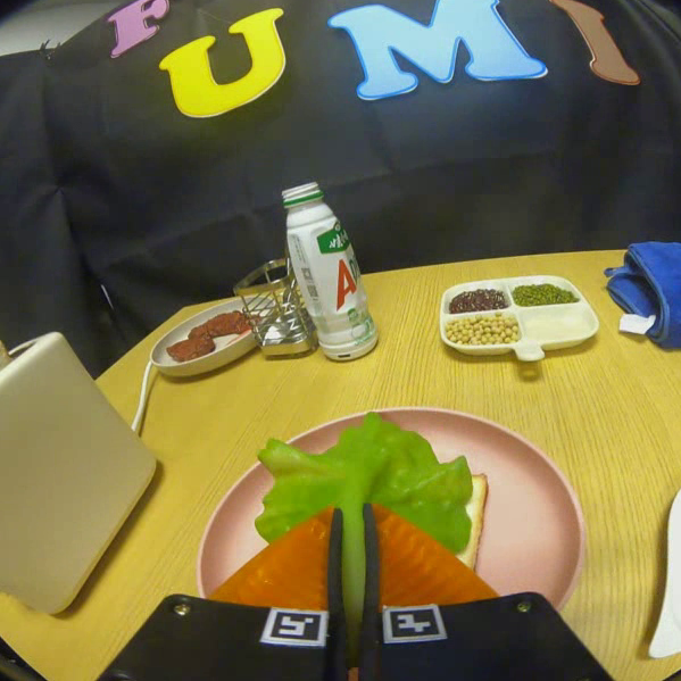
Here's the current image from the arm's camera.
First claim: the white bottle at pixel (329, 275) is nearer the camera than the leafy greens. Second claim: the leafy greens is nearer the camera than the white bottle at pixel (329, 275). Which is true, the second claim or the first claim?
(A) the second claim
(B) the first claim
A
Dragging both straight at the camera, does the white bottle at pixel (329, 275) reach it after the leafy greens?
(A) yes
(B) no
A
